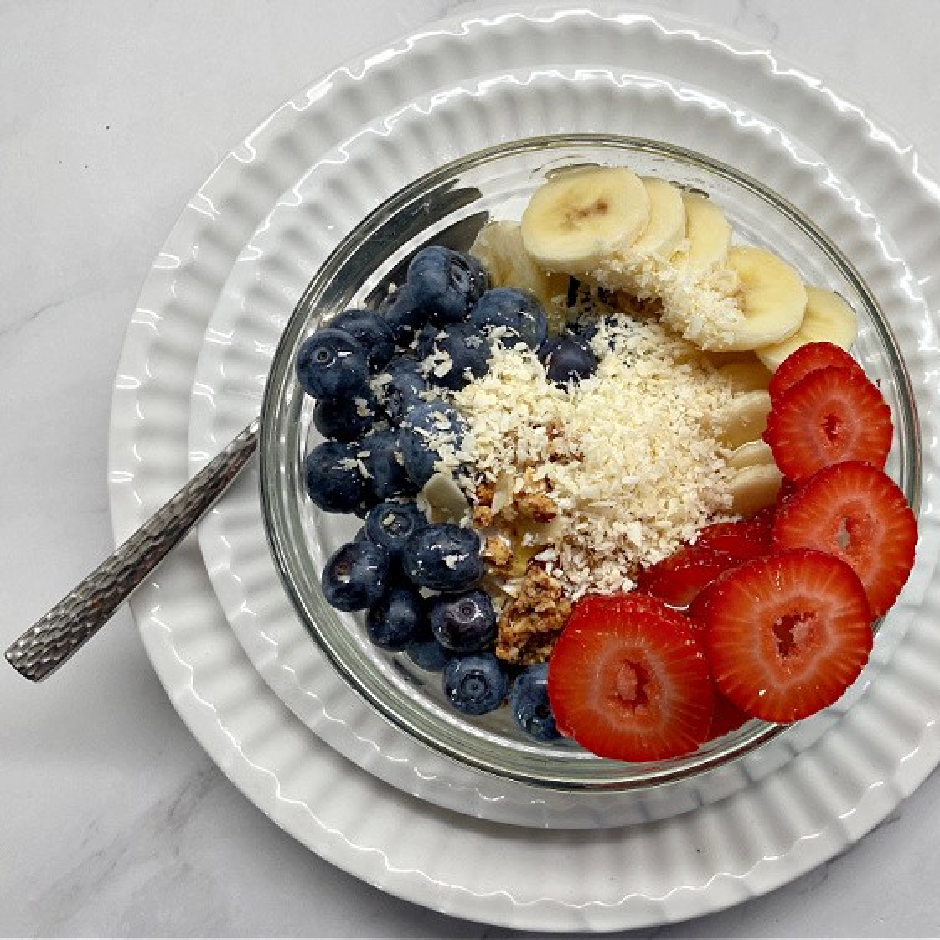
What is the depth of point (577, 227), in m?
0.433
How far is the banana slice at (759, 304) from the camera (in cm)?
43.4
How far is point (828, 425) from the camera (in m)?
0.406
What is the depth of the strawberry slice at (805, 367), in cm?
41.4
